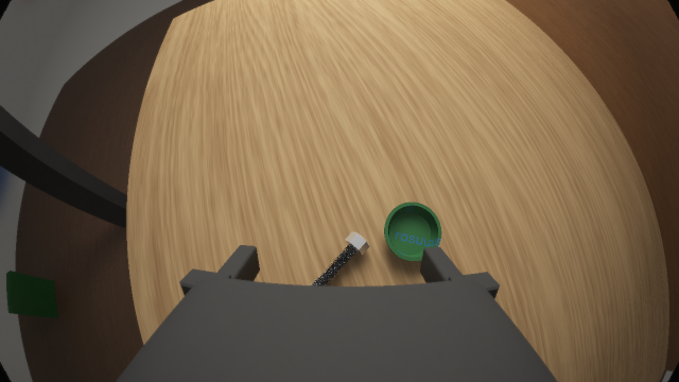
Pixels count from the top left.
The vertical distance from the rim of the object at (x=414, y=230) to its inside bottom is 11 mm.
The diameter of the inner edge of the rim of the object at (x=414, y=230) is 50 mm.
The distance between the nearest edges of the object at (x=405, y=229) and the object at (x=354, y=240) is 16 mm.
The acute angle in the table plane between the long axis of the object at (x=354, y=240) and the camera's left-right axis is 48 degrees.
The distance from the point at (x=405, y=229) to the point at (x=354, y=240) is 55 mm.
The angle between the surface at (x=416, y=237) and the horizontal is 0 degrees.
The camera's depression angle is 69 degrees.
